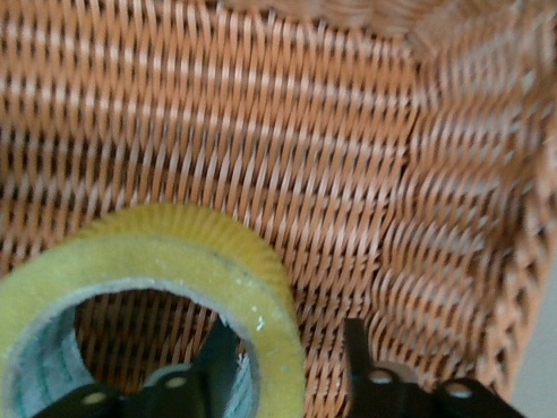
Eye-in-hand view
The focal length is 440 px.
how much to nudge the hand left or right for the basket located at (371,84)
In centimetres, please. Roughly is fine. Just the number. Count right as positive.

+3

Is the tool tip left of the tape located at (16,356)? True or false?

False

What vertical offset, in the gripper frame, lies between the basket located at (371,84) and the gripper's approach axis (centimetres)? Roughly is fine. Just the number. Count down as positive.

-10

